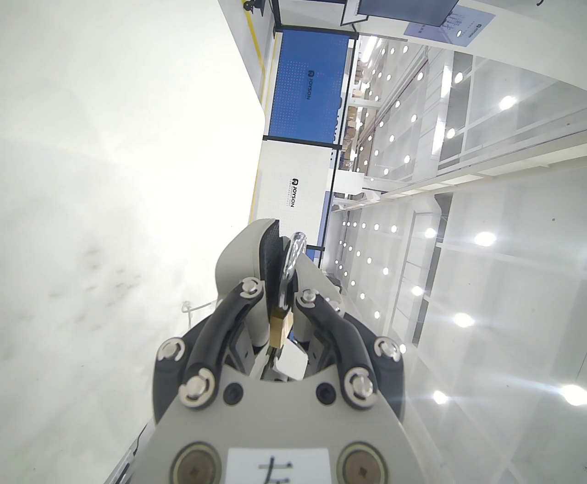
delta depth the spot at pixel (427, 231) vs the spot at pixel (518, 358)?
A: 1.42 metres
B: 2.23 metres
B
How far is the spot at pixel (427, 231) located from the spot at pixel (515, 314)?
A: 4.59 metres
B: 2.57 metres
B
Depth order question: does the spot at pixel (339, 223) come after the spot at pixel (515, 314) going away from the camera?
A: Yes
B: No
A
How far off is the spot at pixel (507, 179) from whoever took this picture?
A: 0.97 metres
B: 1.99 metres
C: 4.07 metres
D: 8.32 metres
C
Estimate the distance between the camera and the spot at pixel (491, 350).
A: 7.34 metres
B: 3.68 metres
B
